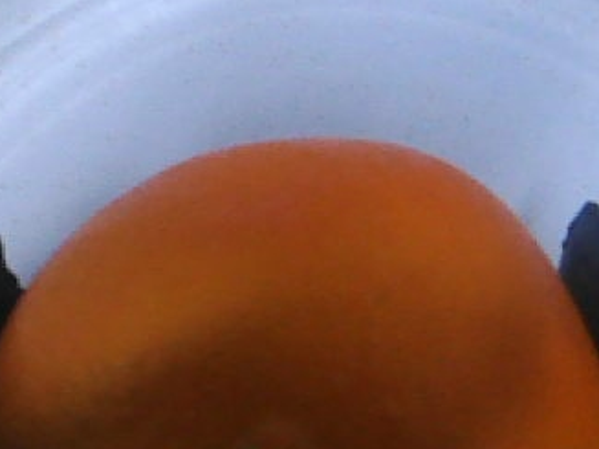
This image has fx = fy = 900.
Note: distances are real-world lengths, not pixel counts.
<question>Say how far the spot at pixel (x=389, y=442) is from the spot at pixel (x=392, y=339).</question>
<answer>About 0.9 cm, straight-line.</answer>
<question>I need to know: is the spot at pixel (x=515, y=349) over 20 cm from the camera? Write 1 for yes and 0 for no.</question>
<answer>0</answer>
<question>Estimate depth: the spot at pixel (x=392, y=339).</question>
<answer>8.4 cm or so.</answer>
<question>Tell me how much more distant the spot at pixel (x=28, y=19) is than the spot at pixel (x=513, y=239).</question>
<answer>Estimated 6.8 cm.</answer>
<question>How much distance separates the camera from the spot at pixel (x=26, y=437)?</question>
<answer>8.7 cm.</answer>
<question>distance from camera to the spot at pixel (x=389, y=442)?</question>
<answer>It's about 8.1 cm away.</answer>
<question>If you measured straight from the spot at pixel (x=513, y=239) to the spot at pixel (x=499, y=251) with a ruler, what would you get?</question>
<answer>Roughly 0.8 cm.</answer>
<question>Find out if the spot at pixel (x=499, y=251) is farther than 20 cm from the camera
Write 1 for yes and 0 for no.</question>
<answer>0</answer>
